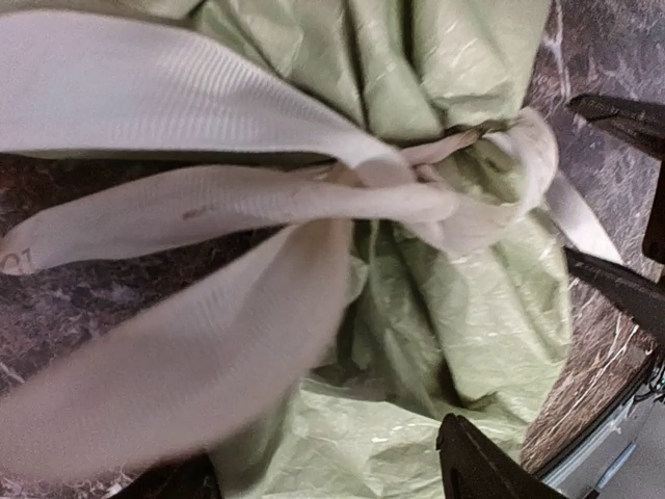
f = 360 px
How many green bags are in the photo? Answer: There is one green bag.
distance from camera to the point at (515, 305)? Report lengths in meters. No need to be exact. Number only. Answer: 0.09
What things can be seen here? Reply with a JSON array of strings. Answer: ["green crinkled bag", "white ribbon tied in a knot", "dark marbled surface", "black gripper fingers"]
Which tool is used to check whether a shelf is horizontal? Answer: A spirit level
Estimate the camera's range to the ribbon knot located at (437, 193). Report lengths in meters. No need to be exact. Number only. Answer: 0.08
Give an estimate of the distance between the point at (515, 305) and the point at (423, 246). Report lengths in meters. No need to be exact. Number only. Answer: 0.03
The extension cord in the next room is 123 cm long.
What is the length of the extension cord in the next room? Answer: 123 cm
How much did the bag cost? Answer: I can't tell the bag's price from the photo.
